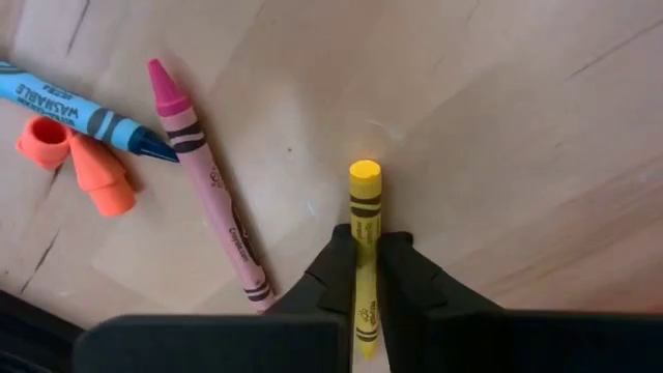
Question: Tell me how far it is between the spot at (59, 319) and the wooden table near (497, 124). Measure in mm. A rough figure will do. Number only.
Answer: 187

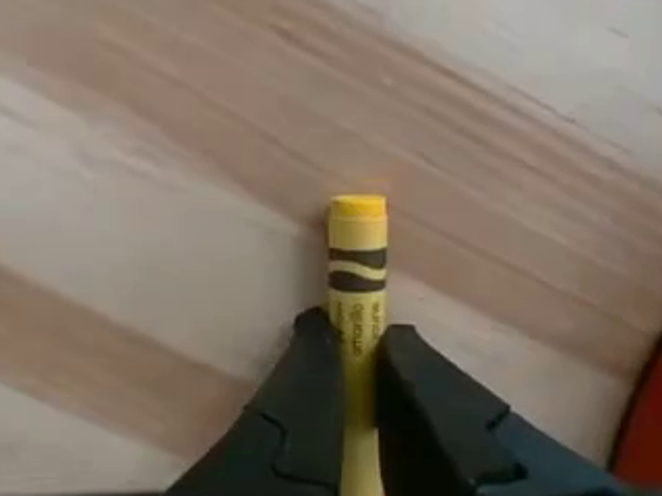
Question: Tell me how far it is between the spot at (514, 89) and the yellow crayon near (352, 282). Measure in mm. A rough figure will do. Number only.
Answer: 36

